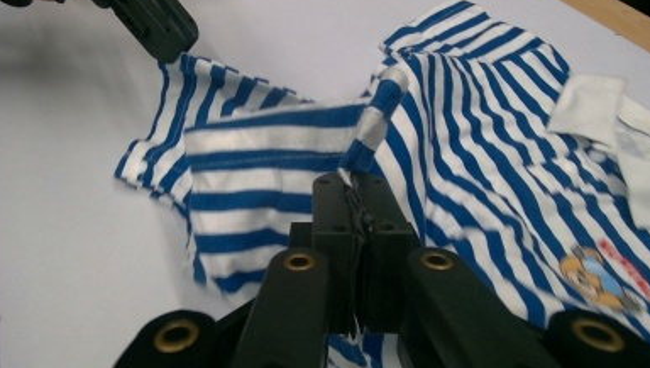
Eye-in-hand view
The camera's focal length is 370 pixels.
Judging by eye, the point at <154, 44> is 0.206 meters from the camera.
Seen from the camera, of the point at <613, 90> and the point at <175, 53> the further one is the point at <613, 90>.
Comparing the point at <481, 251> with the point at <478, 163>, the nearer to the camera is the point at <481, 251>.
distance from the point at <481, 251> to the point at <468, 292> is roughly 0.156 meters
The distance between the camera and the point at <468, 292> comes out to 0.063 meters.
The point at <572, 111> sits 0.260 meters from the camera.
The distance of the point at <572, 111> from the point at <613, 90> is about 0.037 meters.
A string stretched from the point at <478, 163> to the point at <154, 44> would measure 0.213 meters.
